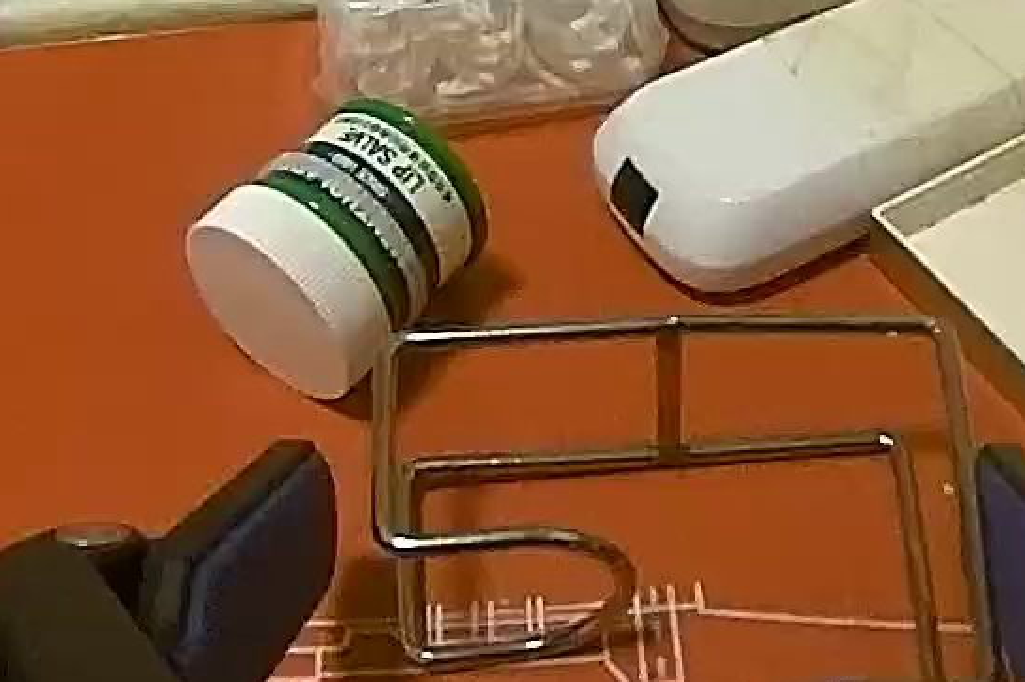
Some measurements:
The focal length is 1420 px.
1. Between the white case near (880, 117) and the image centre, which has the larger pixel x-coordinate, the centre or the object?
The object.
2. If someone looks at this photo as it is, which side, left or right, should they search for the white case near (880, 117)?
Right.
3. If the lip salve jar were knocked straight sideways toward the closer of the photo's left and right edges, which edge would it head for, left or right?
Left.
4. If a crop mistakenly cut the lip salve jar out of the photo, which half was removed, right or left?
Left.
